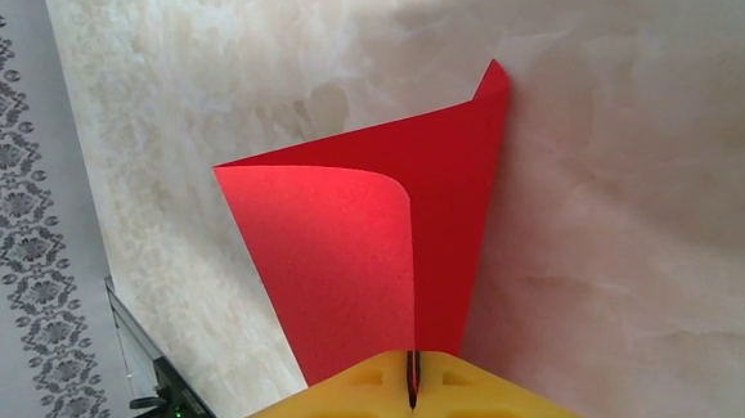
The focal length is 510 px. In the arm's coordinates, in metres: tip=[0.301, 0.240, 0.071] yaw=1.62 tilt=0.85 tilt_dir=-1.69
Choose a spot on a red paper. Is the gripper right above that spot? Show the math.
Red paper: pixel (362, 221)
Where the gripper would land: (585, 273)
Gap right in the picture: about -0.029 m
Gap up in the picture: about 0.019 m
Picture right, in the arm's axes = (cos(yaw), sin(yaw)) = (cos(1.62), sin(1.62)) = (-0.049, 0.999)
Picture up, in the arm's axes = (-sin(yaw), cos(yaw)) = (-0.999, -0.049)
Move = gap right * picture right + gap up * picture up = -0.029 * (-0.049, 0.999) + 0.019 * (-0.999, -0.049) = (-0.018, -0.030) m
Target = tip + move = (0.301, 0.240) + (-0.018, -0.030) = (0.283, 0.210) m
Length of the move = sqrt((-0.018)^2 + (-0.030)^2) = 0.035 m
Lined up (within 0.02 m)? 0.035 >= 0.02, so no
